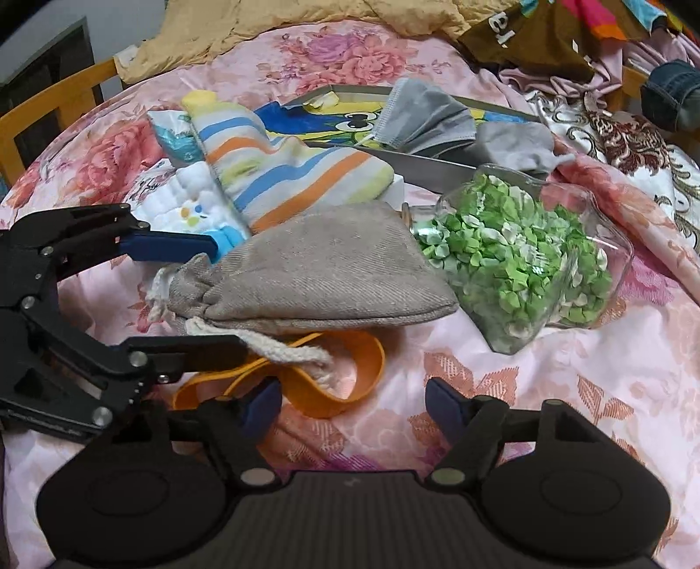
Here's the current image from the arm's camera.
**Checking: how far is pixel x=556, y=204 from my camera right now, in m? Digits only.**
0.204

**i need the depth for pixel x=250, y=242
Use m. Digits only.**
0.174

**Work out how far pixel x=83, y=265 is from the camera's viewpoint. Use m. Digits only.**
0.129

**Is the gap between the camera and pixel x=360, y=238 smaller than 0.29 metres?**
yes

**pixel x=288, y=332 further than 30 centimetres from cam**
no

